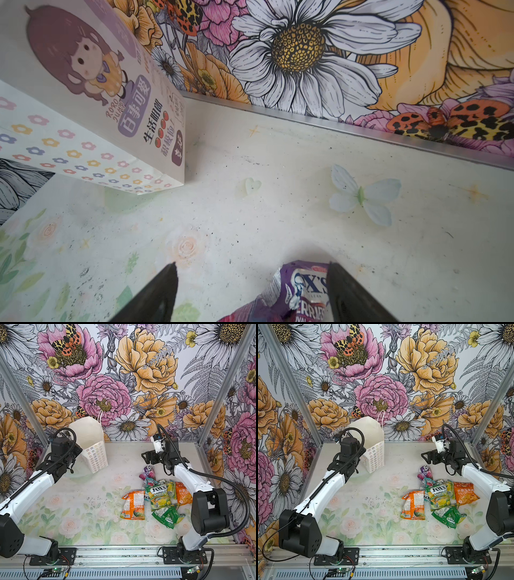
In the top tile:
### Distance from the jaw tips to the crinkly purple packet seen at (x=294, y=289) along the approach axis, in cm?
Roughly 6.7 cm

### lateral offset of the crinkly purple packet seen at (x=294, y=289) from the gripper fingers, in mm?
Right by 52 mm

